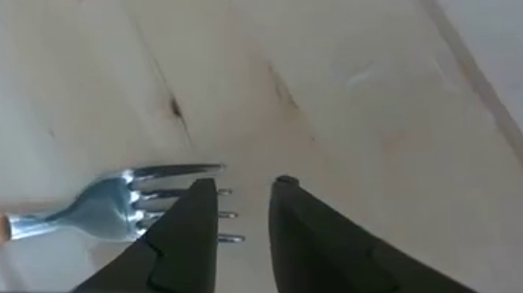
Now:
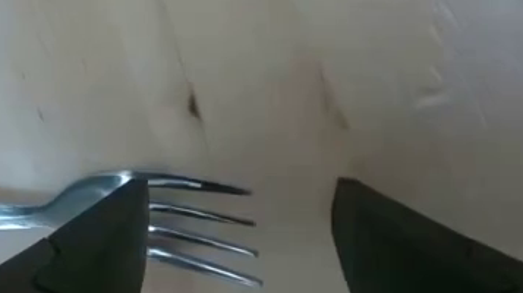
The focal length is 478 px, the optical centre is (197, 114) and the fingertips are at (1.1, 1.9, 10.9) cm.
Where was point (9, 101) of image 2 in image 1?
[24, 128]
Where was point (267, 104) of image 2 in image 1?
[232, 99]
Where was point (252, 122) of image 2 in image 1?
[222, 114]
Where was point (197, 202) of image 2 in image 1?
[187, 182]
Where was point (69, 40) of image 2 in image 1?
[69, 70]
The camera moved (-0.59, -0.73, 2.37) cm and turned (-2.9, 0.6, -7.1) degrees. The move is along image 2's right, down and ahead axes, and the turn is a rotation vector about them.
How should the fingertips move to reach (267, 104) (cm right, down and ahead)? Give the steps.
Match in image 1: (232, 99)
Lens distortion: small
Corrected for the turn = (232, 99) rotated by (2.9, -0.6, 7.1) degrees = (230, 79)
Parallax in x = 230 - 267 = -37 px
Pixels from centre = 230 - 197 = 33 px
Depth = (focal length * move right - pixels from centre * move ahead) / parallax = (478 * (-0.59) - 33 * 2.37) / (-37) = (-282.02 - 78.21) / (-37) = -360.23 / (-37) = 9.7 cm
Right of the camera = (x - centre x) * depth / focal length = (267 - 197) * 9.7 / 478 = 1.4 cm
Down from the camera = (y - centre y) * depth / focal length = (104 - 114) * 9.7 / 478 = -0.2 cm
Offset = (right, down, depth) - fingertips = (1.4, -0.2, 9.7) - (1.1, 1.9, 10.9) = (0.3, -2.1, -1.2) cm
Between the fingers? no
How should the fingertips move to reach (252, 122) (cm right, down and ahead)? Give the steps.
Match in image 1: (222, 114)
Lens distortion: small
Corrected for the turn = (222, 114) rotated by (2.9, -0.6, 7.1) degrees = (218, 93)
Parallax in x = 218 - 252 = -34 px
Pixels from centre = 218 - 197 = 21 px
Depth = (focal length * move right - pixels from centre * move ahead) / parallax = (478 * (-0.59) - 21 * 2.37) / (-34) = (-282.02 - 49.77) / (-34) = -331.79 / (-34) = 9.8 cm
Right of the camera = (x - centre x) * depth / focal length = (252 - 197) * 9.8 / 478 = 1.1 cm
Down from the camera = (y - centre y) * depth / focal length = (122 - 114) * 9.8 / 478 = 0.2 cm
Offset = (right, down, depth) - fingertips = (1.1, 0.2, 9.8) - (1.1, 1.9, 10.9) = (0.0, -1.7, -1.1) cm
Between the fingers? no
